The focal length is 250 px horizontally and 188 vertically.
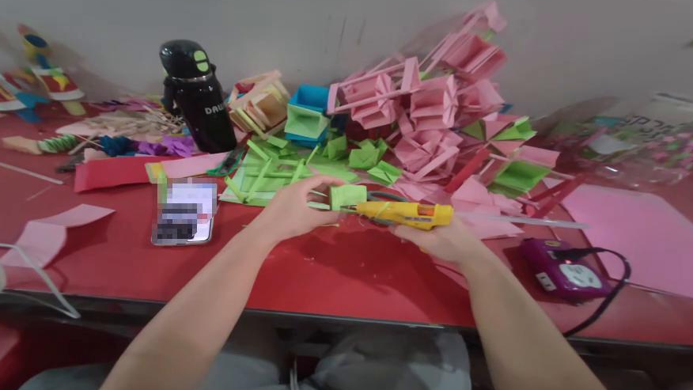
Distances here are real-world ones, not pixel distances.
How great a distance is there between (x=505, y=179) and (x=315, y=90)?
0.402 m

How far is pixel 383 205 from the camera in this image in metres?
0.311

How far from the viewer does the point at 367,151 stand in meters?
0.514

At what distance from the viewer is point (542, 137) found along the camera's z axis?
76.6 centimetres

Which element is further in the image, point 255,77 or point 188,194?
point 255,77

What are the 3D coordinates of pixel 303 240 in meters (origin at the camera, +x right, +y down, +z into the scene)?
(-0.065, 0.089, 0.358)

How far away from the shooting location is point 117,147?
42.8 centimetres

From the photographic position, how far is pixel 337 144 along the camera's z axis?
52.3 centimetres

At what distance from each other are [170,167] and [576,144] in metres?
0.895

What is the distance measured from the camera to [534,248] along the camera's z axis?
1.343 feet

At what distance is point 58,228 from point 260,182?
0.302m

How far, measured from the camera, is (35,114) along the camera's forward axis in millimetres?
502

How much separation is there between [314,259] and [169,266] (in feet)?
0.650

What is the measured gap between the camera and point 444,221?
296mm

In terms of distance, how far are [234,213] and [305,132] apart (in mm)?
261

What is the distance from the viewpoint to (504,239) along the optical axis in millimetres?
444

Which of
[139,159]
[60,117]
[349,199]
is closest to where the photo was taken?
[349,199]

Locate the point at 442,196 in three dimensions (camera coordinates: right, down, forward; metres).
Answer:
(0.170, 0.005, 0.504)

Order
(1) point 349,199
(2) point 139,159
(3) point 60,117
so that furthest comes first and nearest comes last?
1. (3) point 60,117
2. (2) point 139,159
3. (1) point 349,199

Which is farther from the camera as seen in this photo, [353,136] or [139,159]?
[353,136]

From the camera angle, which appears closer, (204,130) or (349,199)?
(349,199)

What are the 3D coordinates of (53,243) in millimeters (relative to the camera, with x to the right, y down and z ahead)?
(-386, 84, 256)

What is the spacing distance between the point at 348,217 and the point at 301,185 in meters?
0.141
